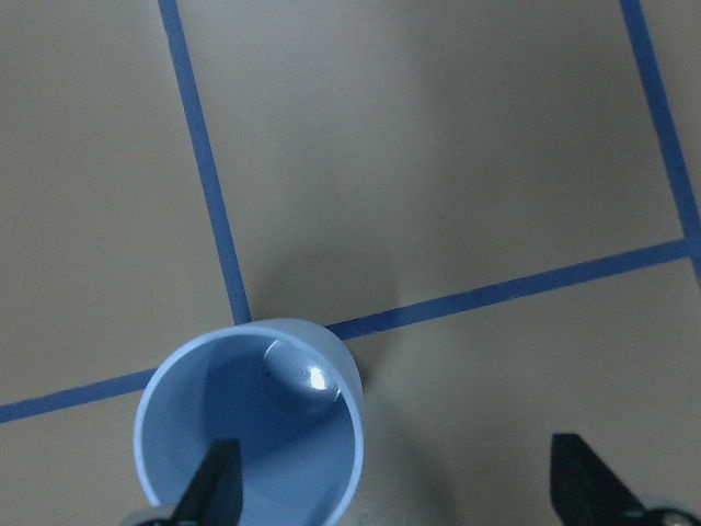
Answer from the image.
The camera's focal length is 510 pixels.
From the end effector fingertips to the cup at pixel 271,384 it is 11 centimeters.
